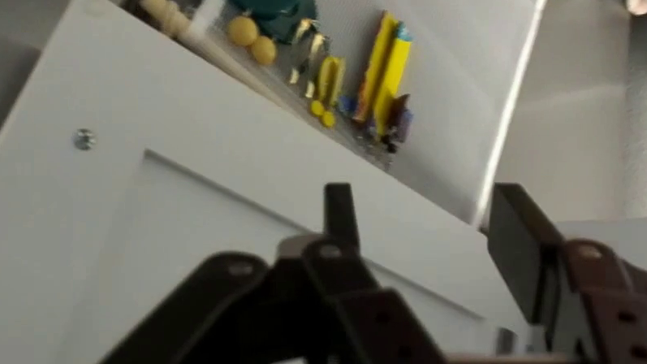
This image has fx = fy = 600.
**Can you tell how far the spot at x=367, y=52 is from the camera? In mm, please. Write numbers in words.**
Four hundred forty-seven millimetres.

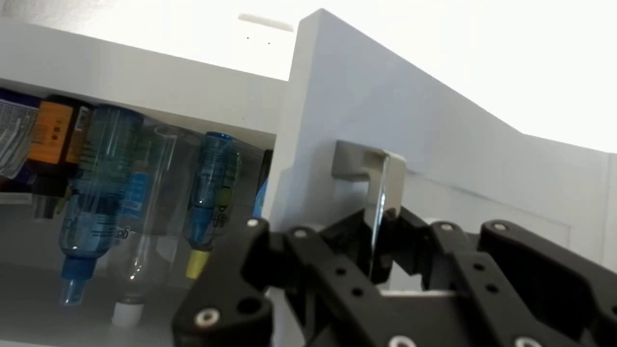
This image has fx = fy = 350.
**Can you tell how far the spot at x=42, y=311 is from the camera? In mm, please. Write numbers in words.**
Four hundred seven millimetres.

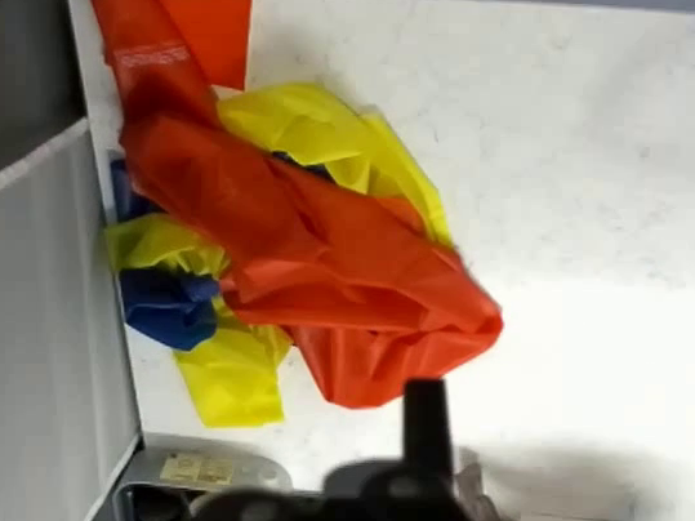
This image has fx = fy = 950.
**Can you tell how far the spot at x=342, y=448 is from the camera? In mm, please. Write numbers in words.**
Eight hundred eighteen millimetres.

